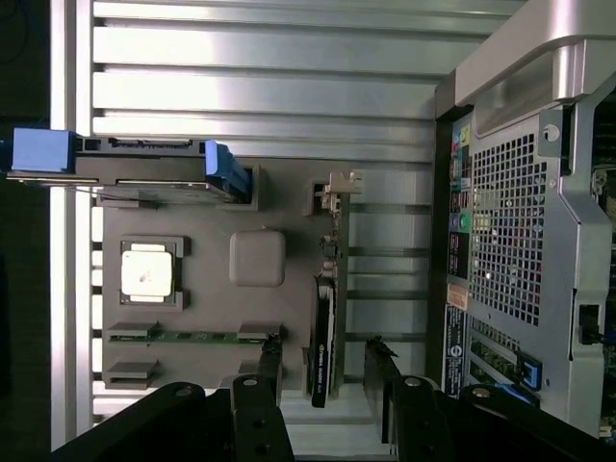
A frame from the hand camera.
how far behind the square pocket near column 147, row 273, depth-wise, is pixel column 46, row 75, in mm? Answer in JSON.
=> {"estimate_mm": 828}
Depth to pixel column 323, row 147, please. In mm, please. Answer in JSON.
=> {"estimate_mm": 344}
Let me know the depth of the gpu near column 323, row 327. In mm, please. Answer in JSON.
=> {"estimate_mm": 267}
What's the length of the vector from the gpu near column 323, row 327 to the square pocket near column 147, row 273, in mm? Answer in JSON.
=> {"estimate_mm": 160}
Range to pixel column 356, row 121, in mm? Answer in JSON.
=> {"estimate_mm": 343}
